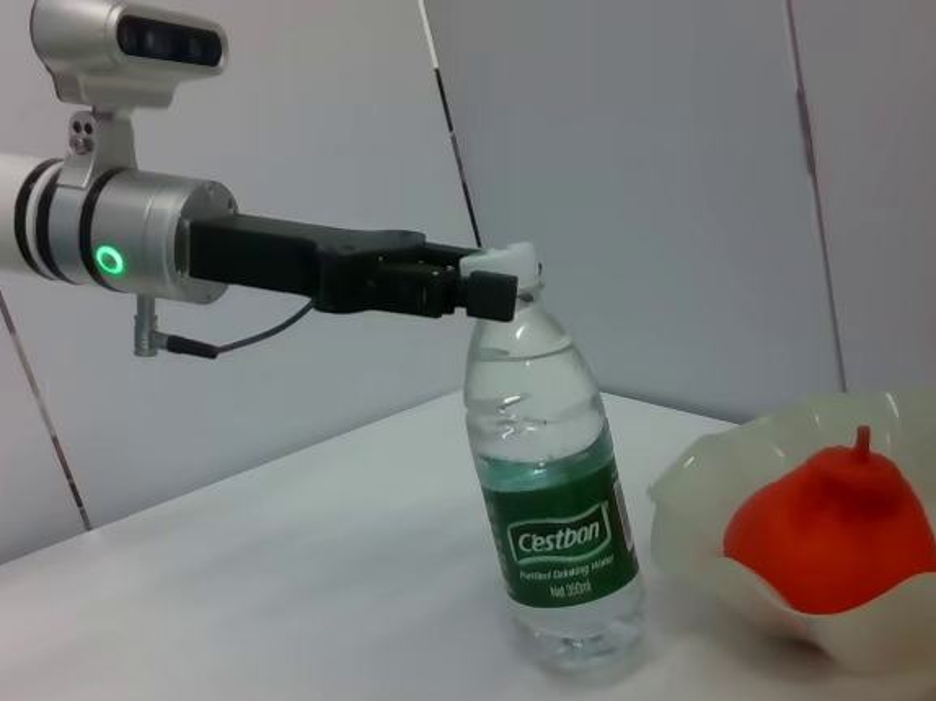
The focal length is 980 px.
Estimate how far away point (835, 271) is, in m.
0.568
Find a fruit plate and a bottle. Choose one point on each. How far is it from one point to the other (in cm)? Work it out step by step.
Fruit plate: pixel (910, 628), depth ≈ 35.6 cm
Bottle: pixel (537, 427), depth ≈ 40.3 cm
Gap across the image ≈ 14.7 cm
Depth gap = 40.3 - 35.6 = 4.7 cm
Straight-line distance = √(gap across the image² + depth gap²) = √(14.7² + 4.7²) = 15.4 cm
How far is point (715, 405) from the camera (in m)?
0.706
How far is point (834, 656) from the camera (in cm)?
38.3
